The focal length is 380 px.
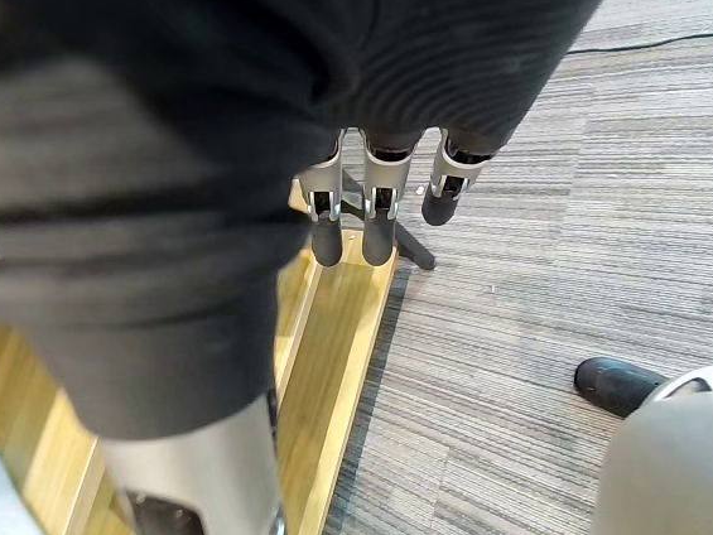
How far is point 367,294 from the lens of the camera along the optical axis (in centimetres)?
58.2

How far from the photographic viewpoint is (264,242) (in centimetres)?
5.2

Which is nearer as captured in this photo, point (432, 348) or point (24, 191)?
point (24, 191)

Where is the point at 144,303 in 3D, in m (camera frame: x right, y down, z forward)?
(-0.025, 0.004, 0.045)

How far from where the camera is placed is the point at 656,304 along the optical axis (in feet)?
1.545

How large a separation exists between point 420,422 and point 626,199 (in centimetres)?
43.3

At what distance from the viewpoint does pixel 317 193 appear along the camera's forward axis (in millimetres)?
138

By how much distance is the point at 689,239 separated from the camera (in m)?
0.471

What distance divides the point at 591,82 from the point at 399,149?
639 mm

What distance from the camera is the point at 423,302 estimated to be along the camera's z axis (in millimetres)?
635

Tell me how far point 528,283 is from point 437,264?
14.6cm

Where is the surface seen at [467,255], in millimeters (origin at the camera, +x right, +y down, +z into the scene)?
(180, -19, 617)

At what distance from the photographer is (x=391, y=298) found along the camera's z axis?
0.669 metres

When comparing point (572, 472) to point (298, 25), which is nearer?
point (298, 25)

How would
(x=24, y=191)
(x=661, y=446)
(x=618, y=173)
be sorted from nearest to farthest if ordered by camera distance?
(x=24, y=191)
(x=661, y=446)
(x=618, y=173)

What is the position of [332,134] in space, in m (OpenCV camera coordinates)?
(-0.004, -0.025, 0.071)

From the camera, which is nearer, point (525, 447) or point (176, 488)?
point (176, 488)

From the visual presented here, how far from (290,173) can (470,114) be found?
0.044 meters

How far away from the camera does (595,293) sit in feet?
1.670

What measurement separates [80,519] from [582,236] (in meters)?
0.625

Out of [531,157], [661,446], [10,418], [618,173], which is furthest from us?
[531,157]

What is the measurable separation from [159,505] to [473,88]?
0.085 m

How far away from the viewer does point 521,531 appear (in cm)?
48.0
